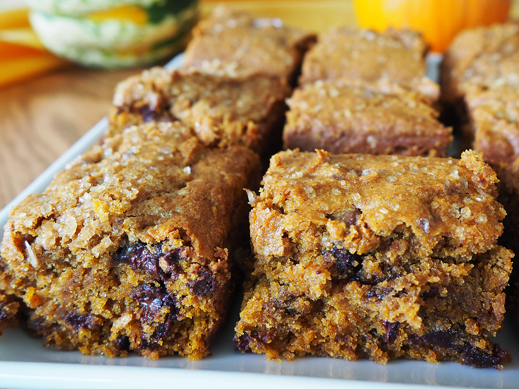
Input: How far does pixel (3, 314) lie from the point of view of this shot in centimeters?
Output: About 15 cm.
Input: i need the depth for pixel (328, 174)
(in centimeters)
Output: About 16 cm.
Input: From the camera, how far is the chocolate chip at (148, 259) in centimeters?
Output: About 15 cm.
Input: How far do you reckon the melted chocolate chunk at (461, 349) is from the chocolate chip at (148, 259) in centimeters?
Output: About 7 cm.
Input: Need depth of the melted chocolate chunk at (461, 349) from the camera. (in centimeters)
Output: About 15 cm.
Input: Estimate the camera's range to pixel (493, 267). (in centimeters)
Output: About 15 cm.
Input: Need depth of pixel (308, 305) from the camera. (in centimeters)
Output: About 15 cm.
